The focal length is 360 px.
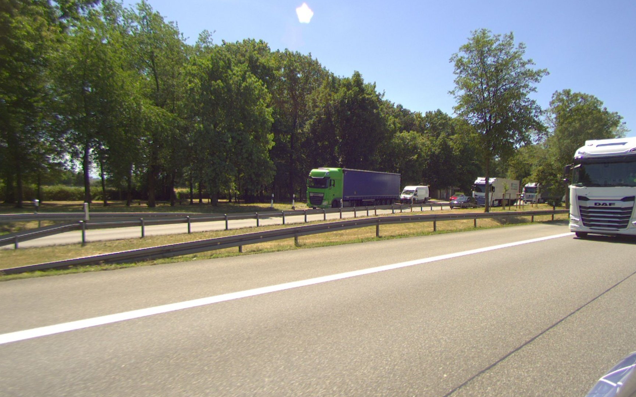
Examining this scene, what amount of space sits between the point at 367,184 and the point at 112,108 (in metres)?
24.3

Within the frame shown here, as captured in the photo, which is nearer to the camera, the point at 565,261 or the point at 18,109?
the point at 565,261

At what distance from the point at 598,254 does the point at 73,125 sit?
27132mm

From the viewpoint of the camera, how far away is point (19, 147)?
28546mm

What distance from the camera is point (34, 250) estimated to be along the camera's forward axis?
10.3 m

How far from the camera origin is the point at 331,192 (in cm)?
3357

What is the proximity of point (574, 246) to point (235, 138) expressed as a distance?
22709mm

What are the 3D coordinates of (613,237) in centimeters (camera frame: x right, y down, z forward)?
(1110, 142, 1368)

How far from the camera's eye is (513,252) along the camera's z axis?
390 inches

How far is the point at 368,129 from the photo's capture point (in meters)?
44.8

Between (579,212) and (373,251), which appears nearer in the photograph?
(373,251)

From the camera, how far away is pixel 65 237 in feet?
44.7

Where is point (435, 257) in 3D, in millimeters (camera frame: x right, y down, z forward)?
(3026, 1462, 9404)

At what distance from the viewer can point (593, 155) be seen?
547 inches

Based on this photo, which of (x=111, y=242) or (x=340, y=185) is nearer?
(x=111, y=242)

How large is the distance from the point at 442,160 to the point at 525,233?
57.4 m

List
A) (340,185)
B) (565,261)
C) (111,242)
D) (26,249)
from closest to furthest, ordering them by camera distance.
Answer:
(565,261), (26,249), (111,242), (340,185)

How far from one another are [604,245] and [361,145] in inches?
1399

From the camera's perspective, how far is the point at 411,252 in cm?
978

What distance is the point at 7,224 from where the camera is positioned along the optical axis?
17.0 meters

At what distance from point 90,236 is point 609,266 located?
16.3m

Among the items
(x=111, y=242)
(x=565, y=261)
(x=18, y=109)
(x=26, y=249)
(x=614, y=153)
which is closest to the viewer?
(x=565, y=261)

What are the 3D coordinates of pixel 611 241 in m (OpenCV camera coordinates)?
(9.94, 1.42, 12.33)
